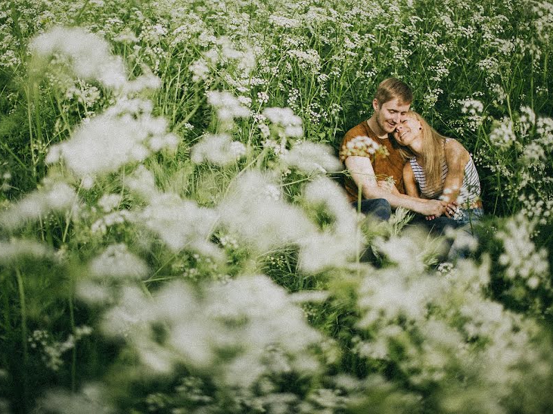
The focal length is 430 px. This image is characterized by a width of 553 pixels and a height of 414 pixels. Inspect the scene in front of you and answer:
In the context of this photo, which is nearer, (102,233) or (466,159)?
(102,233)

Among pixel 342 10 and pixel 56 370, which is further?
pixel 342 10

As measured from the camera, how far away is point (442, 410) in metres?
1.75

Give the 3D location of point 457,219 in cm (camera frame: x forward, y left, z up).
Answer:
(348, -146, -10)

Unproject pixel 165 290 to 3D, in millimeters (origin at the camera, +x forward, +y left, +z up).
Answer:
(2205, 573, -430)

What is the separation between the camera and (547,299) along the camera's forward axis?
2316 millimetres

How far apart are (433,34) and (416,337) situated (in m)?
4.24

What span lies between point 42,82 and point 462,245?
3766mm

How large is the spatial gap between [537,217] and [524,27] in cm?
340

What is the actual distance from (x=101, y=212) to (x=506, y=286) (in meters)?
2.31

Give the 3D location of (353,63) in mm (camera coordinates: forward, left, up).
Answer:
(4689, -840, 1572)

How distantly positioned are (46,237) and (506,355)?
8.23 ft

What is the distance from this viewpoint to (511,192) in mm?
2717

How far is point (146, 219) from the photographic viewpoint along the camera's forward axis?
2553 mm

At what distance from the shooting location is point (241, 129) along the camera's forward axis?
3806 mm

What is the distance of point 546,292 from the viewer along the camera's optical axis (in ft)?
7.28

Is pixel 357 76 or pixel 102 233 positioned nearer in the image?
pixel 102 233

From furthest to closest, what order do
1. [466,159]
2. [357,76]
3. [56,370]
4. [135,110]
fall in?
[357,76] > [466,159] > [135,110] > [56,370]

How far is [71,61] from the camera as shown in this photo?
3.21 metres

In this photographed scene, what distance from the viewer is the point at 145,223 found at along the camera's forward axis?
2.51 m

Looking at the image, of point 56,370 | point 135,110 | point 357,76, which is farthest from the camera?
point 357,76

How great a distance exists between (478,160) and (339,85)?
1.59 m

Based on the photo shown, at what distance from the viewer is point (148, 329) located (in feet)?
6.64
